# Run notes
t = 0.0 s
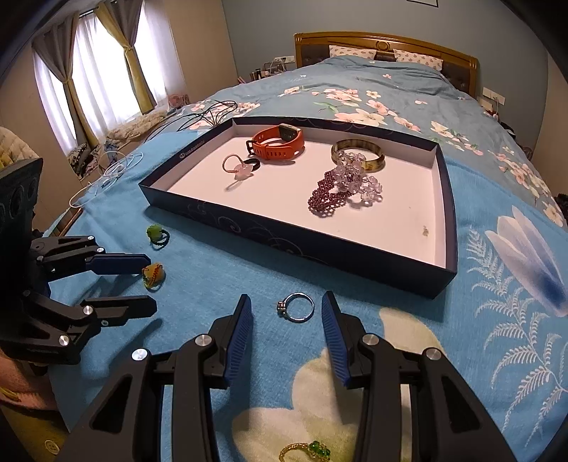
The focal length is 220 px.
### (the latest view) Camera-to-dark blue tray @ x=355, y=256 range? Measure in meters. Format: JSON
{"estimate_m": 0.120}

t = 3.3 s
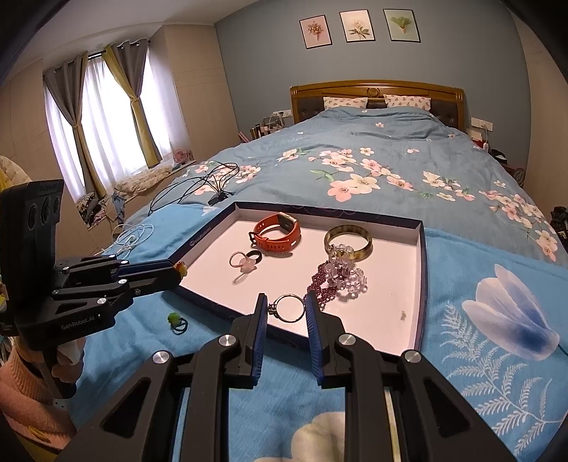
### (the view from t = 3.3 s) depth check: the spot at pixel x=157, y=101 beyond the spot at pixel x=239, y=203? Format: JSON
{"estimate": true}

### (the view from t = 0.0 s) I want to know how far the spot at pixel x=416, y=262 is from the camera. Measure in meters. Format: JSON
{"estimate_m": 0.099}

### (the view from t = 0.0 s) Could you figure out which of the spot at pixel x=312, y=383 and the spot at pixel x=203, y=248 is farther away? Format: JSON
{"estimate": "spot at pixel x=203, y=248"}

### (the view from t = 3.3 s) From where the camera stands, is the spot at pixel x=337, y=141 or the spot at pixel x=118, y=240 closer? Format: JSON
{"estimate": "spot at pixel x=118, y=240"}

